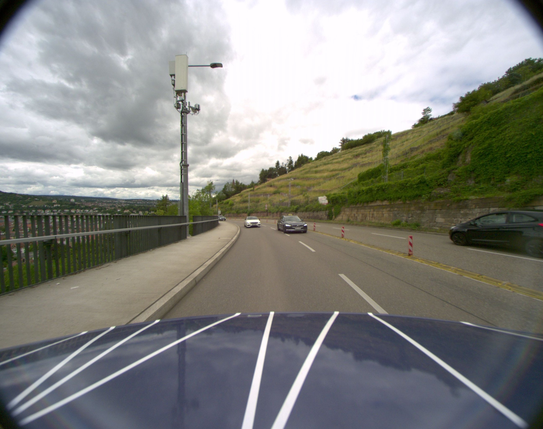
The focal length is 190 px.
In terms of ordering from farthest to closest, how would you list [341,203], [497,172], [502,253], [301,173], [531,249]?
[301,173] > [341,203] > [497,172] > [502,253] > [531,249]

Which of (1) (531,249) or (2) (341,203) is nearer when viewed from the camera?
(1) (531,249)

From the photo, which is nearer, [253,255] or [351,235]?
[253,255]

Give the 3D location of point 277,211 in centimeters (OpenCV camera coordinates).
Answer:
(131, -126, 5004)

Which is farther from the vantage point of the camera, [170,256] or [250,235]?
[250,235]

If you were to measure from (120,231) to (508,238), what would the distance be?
12471 millimetres

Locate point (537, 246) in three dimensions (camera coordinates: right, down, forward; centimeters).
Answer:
(794, 91, 572)

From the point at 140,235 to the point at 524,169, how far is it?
17704 mm

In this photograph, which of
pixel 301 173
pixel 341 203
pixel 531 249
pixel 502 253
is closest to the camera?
pixel 531 249

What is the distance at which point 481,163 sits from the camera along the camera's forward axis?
11.7 m

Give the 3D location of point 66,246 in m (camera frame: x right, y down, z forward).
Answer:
(-4.44, 0.64, 4.11)

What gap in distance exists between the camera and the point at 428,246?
351 inches

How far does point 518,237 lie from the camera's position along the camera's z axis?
618 cm

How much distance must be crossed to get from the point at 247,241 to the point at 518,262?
11249mm

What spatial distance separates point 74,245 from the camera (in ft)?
13.9

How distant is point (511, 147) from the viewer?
33.3 feet

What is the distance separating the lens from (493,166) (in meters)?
11.0

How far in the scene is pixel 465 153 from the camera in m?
13.0

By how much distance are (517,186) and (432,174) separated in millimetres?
7242

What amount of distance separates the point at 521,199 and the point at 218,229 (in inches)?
773

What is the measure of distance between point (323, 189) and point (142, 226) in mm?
39990

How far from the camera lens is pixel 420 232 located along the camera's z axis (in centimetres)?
1321

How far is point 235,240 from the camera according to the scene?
1151 centimetres
